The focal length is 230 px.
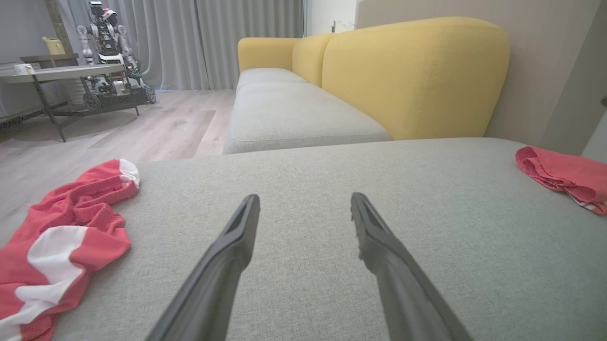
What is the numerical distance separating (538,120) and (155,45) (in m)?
4.227

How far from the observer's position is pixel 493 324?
0.210m

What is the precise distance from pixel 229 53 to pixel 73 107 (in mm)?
2101

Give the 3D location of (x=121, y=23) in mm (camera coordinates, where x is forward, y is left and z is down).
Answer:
(3133, 2522, -1969)

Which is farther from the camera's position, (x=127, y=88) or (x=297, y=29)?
(x=297, y=29)

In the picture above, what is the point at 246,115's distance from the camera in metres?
0.871

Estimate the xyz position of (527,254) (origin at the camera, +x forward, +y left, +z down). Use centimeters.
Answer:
(26.8, -27.4, 11.0)

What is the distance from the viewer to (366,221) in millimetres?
86

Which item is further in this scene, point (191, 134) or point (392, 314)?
point (191, 134)

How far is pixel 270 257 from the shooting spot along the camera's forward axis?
26.0cm

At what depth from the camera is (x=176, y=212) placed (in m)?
0.327

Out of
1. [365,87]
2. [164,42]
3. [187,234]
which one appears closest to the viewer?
[187,234]

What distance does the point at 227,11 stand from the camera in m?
3.349

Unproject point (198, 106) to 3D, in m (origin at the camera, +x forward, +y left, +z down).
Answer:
(2.597, 1.151, -0.642)

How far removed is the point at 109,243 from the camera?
24.8 centimetres

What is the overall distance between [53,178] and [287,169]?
58.35 inches

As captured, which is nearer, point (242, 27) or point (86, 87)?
point (86, 87)

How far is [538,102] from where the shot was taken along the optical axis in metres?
0.660

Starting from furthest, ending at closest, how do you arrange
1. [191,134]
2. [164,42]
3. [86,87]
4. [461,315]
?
[164,42] > [86,87] > [191,134] > [461,315]

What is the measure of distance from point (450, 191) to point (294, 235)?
0.862 ft

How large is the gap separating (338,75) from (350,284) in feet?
4.325

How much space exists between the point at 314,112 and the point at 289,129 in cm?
15.5

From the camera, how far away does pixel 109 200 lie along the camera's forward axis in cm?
33.4
